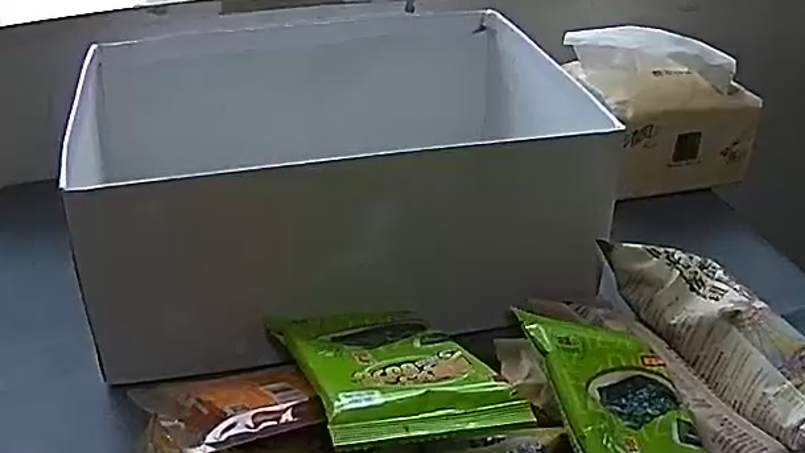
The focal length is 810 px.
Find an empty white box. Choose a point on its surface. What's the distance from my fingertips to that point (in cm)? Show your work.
Where the fingertips would meet: at (418, 437), depth ~ 13.1 cm
Empty white box: at (331, 197), depth ~ 38.3 cm
Forward = object depth - fingertip depth = 38.3 - 13.1 = 25.2 cm
Right of the fingertips ~ -4.1 cm
Down from the fingertips ~ -4.8 cm
Straight-line distance = sqrt(forward**2 + right**2 + down**2) = sqrt(25.2**2 + (-4.1)**2 + (-4.8)**2) = 26.0 cm
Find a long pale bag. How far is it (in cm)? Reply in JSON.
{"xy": [727, 336], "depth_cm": 38.4}
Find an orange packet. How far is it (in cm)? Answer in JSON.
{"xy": [232, 418], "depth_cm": 31.9}
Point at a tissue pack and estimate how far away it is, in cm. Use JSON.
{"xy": [668, 124], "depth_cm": 55.7}
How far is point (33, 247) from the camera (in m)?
0.515
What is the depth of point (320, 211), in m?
0.386
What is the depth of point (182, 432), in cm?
31.9
